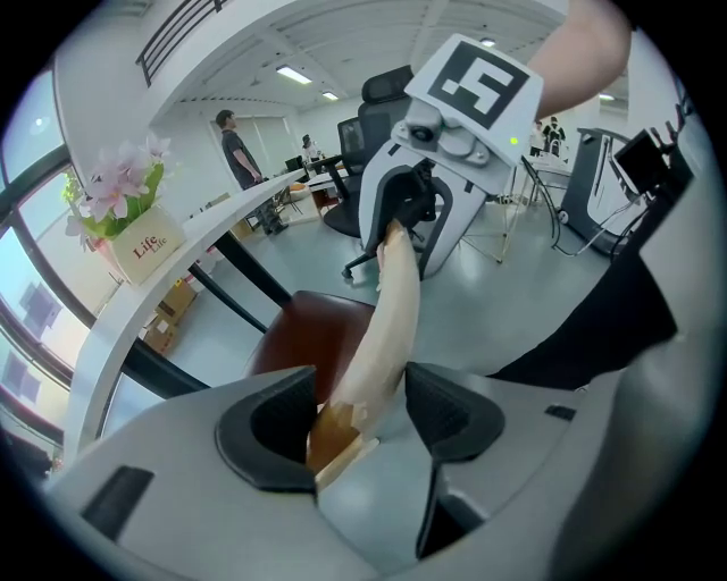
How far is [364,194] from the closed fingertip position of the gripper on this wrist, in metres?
0.149

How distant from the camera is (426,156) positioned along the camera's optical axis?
0.387ft

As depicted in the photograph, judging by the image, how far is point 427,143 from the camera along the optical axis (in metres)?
0.108

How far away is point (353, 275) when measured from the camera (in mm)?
1210

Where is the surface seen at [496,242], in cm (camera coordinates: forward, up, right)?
(111.8, 34.6, 109.2)

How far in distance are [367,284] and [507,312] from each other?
0.855 metres

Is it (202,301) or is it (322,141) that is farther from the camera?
(322,141)

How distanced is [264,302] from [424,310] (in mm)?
1180

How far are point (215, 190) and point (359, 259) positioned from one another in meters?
3.316

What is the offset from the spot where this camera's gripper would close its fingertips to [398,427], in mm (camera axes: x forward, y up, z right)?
(469, -536, 153)

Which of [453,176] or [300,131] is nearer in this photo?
[453,176]

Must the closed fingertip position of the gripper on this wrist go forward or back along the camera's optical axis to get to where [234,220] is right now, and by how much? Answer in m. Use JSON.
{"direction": "forward", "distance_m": 0.095}

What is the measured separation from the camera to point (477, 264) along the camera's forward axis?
3.338ft

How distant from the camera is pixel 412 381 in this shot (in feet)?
0.254

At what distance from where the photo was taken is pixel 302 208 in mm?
2988

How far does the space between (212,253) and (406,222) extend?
285.8cm

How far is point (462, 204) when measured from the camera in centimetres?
11.7

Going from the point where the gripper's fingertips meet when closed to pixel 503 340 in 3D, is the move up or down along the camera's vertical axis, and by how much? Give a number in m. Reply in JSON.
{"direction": "down", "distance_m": 0.222}

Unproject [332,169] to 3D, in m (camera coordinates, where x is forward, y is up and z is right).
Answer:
(0.879, 0.681, -0.158)

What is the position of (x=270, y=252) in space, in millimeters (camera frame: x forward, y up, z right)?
(1800, 380, -1006)

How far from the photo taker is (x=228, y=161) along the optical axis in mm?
1355

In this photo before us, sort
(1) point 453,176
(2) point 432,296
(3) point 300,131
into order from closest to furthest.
(1) point 453,176
(2) point 432,296
(3) point 300,131

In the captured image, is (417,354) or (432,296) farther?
(432,296)

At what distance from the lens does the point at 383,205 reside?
0.500 ft

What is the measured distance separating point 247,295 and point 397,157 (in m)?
1.652

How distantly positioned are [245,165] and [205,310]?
1.608 meters

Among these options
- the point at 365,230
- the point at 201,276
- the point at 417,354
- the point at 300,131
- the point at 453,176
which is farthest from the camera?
the point at 300,131
